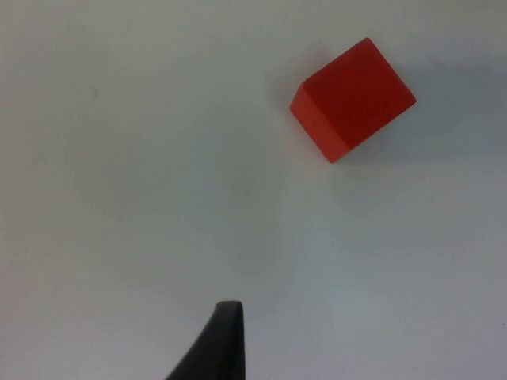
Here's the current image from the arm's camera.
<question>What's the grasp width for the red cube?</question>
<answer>~64 millimeters</answer>
